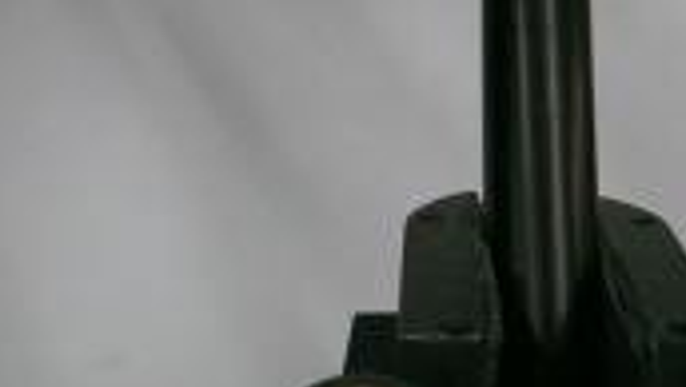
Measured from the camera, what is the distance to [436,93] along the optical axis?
21.9 centimetres

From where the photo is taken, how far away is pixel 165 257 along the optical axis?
0.190m

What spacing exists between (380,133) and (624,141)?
0.200ft

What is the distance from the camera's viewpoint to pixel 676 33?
0.772ft

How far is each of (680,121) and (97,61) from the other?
14.7 centimetres

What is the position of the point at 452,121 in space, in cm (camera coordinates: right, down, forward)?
(2.8, -1.8, 21.4)

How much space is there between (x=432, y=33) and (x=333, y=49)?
0.027 meters

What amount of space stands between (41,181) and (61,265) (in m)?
0.023

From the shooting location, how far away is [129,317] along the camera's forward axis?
7.12 inches

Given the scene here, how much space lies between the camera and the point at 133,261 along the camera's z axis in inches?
7.42

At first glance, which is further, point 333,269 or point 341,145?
point 341,145

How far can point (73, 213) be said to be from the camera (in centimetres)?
19.6

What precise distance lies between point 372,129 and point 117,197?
6.0cm

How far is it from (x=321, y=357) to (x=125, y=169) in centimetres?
6.4

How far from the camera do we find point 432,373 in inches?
2.64

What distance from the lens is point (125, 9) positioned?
234 millimetres

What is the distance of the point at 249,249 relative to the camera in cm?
19.1

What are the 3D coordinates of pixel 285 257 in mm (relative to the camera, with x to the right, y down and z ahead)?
(-12, 14, 190)

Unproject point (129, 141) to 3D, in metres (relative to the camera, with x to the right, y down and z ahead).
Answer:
(-0.048, -0.012, 0.208)
